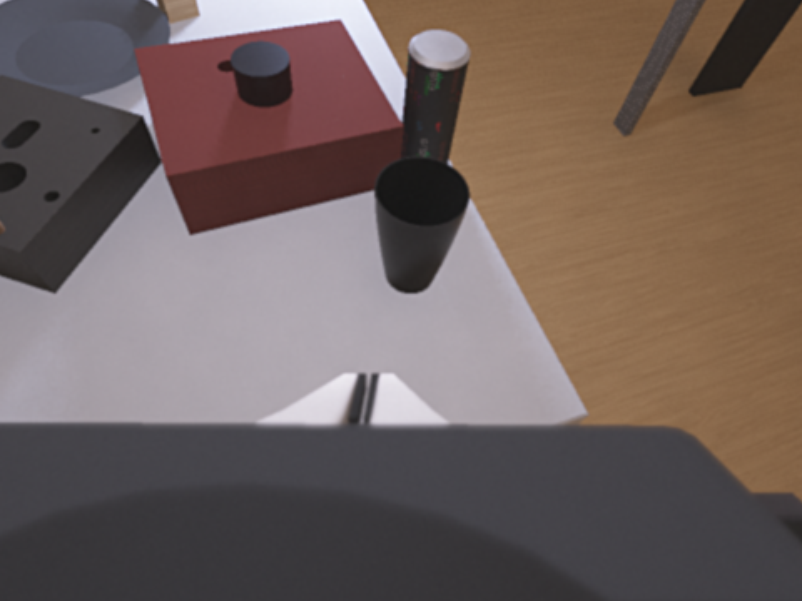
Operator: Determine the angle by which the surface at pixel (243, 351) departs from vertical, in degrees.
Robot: 90
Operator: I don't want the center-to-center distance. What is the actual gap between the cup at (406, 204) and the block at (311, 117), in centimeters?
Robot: 7
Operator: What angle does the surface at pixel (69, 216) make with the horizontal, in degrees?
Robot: 90
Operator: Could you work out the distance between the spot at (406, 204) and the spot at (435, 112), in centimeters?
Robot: 10
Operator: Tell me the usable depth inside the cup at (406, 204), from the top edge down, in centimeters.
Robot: 11
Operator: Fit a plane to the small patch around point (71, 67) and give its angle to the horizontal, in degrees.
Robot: 0
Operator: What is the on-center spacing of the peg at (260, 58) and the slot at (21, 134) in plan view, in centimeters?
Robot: 21
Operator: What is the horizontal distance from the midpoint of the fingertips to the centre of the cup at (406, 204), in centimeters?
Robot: 23
